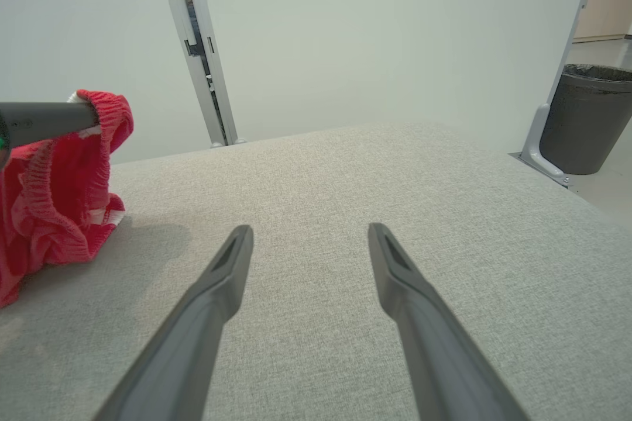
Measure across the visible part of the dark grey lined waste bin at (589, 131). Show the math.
True span ≈ 34.4 cm
Edge pixels: (575, 174), (613, 67)
Apparent span = √((613 − 575)² + (174 − 67)²) = 114 px
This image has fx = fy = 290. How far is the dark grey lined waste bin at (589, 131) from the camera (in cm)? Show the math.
Depth = focal length × true span ÷ apparent span = 290 × 34.4 ÷ 114 = 87.5 cm
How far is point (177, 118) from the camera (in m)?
0.79
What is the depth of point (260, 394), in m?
0.17
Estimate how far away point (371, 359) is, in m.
0.18
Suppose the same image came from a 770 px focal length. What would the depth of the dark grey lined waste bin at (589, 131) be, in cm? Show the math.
Depth = focal length × true span ÷ apparent span = 770 × 34.4 ÷ 114 = 232.4 cm
